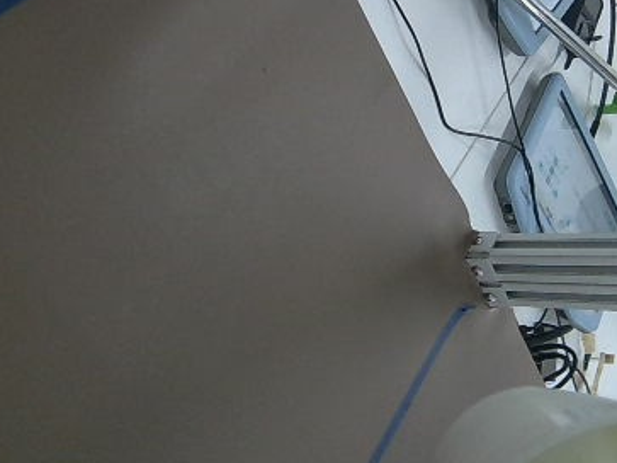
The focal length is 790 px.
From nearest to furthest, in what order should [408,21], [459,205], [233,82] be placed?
1. [233,82]
2. [459,205]
3. [408,21]

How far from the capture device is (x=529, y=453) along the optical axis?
0.611ft

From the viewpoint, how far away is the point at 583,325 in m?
1.017

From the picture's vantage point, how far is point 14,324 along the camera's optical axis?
0.389 metres

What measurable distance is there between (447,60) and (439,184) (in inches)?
10.22

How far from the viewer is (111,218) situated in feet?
1.401

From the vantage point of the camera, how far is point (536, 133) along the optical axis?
93.4 centimetres

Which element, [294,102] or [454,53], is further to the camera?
[454,53]

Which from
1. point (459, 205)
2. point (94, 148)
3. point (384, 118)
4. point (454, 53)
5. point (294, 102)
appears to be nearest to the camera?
point (94, 148)

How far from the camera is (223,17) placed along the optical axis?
483 mm

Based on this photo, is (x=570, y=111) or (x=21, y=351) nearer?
(x=21, y=351)

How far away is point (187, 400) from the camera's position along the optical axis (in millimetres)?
462

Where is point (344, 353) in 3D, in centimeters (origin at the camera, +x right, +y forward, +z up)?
(2.5, 55.9, -8.4)

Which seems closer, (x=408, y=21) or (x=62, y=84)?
(x=62, y=84)

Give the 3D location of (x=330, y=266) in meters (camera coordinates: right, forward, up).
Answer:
(0.016, 0.550, -0.024)

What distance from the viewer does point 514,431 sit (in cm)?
19.6

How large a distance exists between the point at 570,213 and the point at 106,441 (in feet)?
2.414

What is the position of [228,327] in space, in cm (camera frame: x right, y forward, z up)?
(-4.7, 48.4, -5.7)

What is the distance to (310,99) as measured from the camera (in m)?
0.538

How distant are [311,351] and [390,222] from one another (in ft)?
0.402

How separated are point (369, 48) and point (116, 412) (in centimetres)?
31.4

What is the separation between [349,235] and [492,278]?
0.166 meters

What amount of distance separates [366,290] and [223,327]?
13.4 cm
